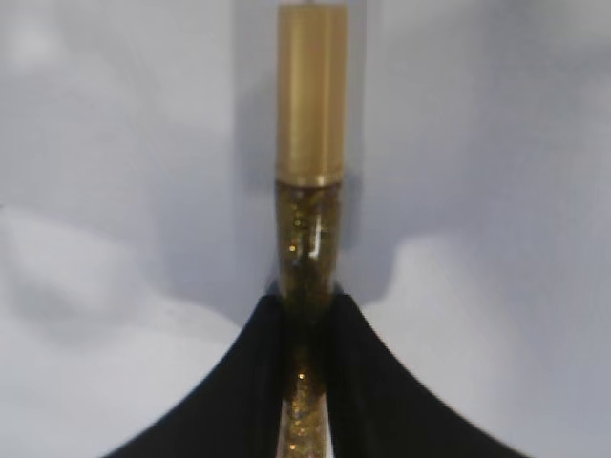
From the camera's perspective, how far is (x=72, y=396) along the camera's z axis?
0.132 m

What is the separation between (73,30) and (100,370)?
87 millimetres

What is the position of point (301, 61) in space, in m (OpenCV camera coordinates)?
(-0.001, -0.027, 0.085)

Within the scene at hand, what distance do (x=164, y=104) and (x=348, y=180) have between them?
4.2cm

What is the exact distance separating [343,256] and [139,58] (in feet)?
0.200

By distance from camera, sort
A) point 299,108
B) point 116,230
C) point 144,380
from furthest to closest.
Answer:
point 144,380 → point 116,230 → point 299,108

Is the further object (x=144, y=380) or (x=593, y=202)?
(x=144, y=380)

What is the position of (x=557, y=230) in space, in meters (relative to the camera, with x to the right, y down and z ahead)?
(0.057, 0.004, 0.109)

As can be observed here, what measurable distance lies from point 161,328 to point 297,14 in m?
0.084

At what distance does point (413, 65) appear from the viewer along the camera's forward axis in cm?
9.2

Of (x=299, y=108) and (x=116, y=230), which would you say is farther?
(x=116, y=230)

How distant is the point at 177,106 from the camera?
9.6cm

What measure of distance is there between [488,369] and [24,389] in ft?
0.419

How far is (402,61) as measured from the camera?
92 mm

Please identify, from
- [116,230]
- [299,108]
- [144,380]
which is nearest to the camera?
[299,108]

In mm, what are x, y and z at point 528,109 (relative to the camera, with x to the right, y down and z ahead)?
(45, -21, 96)

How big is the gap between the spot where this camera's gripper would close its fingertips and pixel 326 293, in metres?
0.019

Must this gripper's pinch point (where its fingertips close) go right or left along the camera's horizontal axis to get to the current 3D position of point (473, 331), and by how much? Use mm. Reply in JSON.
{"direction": "right", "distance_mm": 44}

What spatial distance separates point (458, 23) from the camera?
8.9 centimetres

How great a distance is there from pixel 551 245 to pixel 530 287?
0.48 inches

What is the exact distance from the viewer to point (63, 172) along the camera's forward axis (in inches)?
4.02

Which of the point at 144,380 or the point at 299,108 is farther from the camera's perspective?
the point at 144,380

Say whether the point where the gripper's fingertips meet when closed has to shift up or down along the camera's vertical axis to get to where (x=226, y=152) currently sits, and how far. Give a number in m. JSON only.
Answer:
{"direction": "up", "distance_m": 0.038}

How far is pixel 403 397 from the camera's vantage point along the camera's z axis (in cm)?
7.4

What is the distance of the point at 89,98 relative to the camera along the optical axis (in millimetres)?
95

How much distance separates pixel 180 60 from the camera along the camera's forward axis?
0.092 m

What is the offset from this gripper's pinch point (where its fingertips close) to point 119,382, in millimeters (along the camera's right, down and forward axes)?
(-50, 21, 9)
